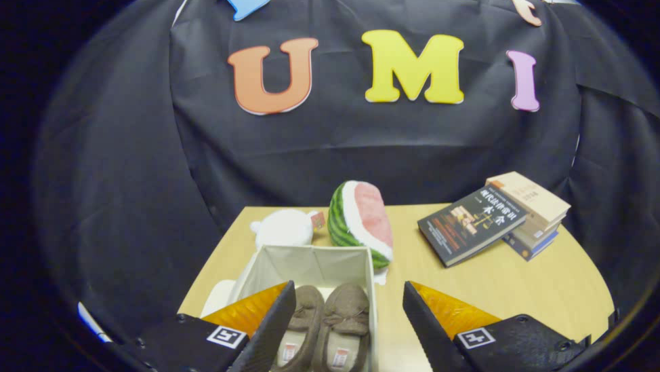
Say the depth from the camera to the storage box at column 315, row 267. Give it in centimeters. 35.4 cm
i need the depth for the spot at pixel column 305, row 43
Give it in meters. 0.586 m
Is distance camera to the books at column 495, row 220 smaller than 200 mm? nope
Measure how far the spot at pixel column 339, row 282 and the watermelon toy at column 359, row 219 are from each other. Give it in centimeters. 15.6 cm
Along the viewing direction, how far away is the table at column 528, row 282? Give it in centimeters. 29.8 cm
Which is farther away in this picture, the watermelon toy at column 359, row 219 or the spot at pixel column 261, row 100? the spot at pixel column 261, row 100
